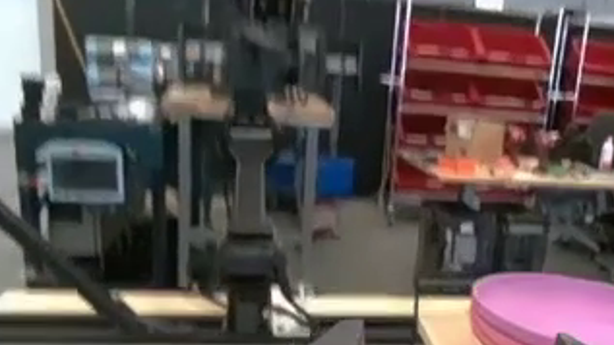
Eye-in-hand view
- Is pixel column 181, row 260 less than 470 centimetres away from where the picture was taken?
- yes
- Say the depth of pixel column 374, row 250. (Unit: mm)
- 3629 millimetres
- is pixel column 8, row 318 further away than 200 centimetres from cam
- no
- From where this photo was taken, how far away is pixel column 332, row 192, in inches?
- 162.8 inches
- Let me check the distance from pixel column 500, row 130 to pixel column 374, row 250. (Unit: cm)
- 100.0 centimetres
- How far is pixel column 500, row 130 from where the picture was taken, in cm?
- 325.4 centimetres
